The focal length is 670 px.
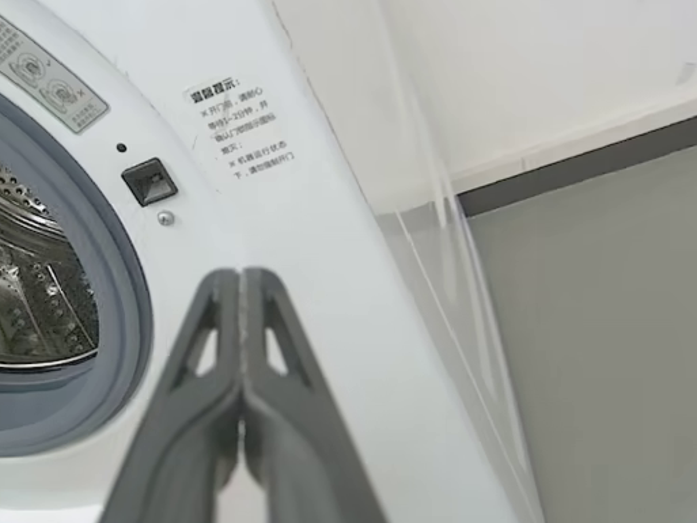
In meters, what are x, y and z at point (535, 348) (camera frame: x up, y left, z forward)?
(-0.098, -0.207, 0.803)

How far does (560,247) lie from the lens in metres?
0.91

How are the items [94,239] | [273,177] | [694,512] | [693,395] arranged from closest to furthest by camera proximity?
[273,177] < [94,239] < [694,512] < [693,395]

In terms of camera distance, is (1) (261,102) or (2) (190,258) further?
(2) (190,258)

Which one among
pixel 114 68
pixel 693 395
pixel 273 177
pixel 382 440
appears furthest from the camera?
pixel 693 395

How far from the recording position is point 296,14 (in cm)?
29.6

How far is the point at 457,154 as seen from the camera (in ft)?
3.20

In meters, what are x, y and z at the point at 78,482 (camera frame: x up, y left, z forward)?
(-0.172, 0.208, 0.492)

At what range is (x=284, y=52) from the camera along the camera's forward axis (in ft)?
0.88

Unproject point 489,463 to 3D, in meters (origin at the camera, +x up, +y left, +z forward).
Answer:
(-0.123, -0.084, 0.429)

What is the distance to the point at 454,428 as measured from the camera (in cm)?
40.6

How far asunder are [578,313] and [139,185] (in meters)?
0.62

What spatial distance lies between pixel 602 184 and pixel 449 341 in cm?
64.1

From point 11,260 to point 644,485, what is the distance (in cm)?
67.4

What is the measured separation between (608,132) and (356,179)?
71.8 cm

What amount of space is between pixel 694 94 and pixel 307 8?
29.21 inches

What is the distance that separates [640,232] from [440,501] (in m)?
0.55

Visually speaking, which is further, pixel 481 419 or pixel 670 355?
pixel 670 355

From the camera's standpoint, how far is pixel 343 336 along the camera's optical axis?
362 millimetres

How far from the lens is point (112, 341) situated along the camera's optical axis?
38.8 centimetres

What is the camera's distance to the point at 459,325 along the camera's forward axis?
487mm

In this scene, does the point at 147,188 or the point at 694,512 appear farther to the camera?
the point at 694,512

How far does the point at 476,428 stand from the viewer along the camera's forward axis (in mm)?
415
